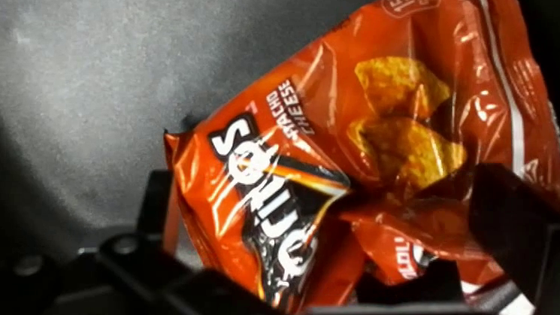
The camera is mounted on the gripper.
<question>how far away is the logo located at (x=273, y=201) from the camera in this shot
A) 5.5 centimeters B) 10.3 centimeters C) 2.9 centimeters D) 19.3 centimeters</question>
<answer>D</answer>
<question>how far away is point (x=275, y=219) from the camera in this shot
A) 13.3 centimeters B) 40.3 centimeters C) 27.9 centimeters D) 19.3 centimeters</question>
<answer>D</answer>
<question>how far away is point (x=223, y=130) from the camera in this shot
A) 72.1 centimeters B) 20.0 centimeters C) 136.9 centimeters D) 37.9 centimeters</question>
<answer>B</answer>
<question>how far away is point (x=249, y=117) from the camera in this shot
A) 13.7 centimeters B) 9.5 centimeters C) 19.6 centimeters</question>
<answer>C</answer>
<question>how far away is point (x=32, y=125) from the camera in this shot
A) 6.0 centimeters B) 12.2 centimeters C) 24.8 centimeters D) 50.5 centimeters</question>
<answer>C</answer>
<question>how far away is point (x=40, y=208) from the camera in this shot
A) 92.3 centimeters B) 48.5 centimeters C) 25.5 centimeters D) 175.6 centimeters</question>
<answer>C</answer>
